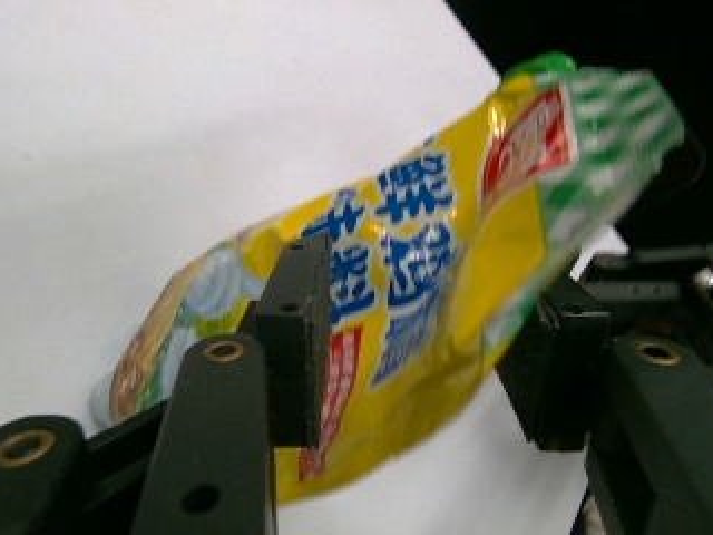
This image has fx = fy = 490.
I want to know how far the spot at (442, 170) is from the spot at (128, 215). In mm, please. No need to be exact. Format: JSON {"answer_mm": 165}
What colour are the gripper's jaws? Black
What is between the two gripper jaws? A food seasoning packet
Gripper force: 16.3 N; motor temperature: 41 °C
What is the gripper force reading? 16.3 N
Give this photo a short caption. Robot gripper around a yellow seasoning pouch
Is the snack pouch located at (422, 268) at less than 76 millimeters from the camera? Format: JSON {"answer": false}
How far from the snack pouch located at (422, 268) is the spot at (290, 404)? In mm, please. No need to be exact. Format: JSON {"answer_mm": 56}
Work out how far the spot at (219, 101) is from the camera's viewpoint. In mm, please. No need to be exact. Format: JSON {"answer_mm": 299}
